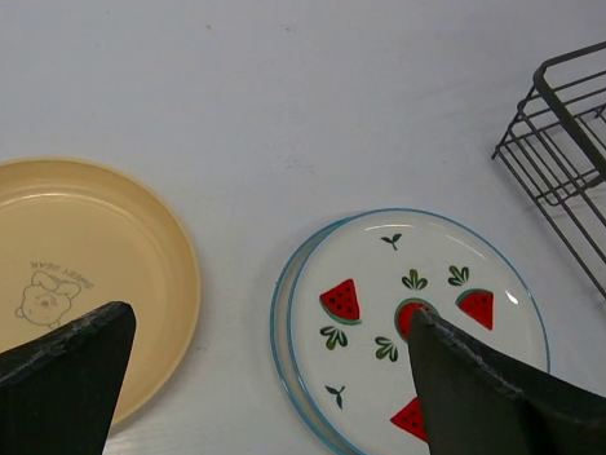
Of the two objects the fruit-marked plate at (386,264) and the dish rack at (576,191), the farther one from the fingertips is the dish rack.
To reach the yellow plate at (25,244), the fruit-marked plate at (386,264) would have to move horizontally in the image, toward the left.
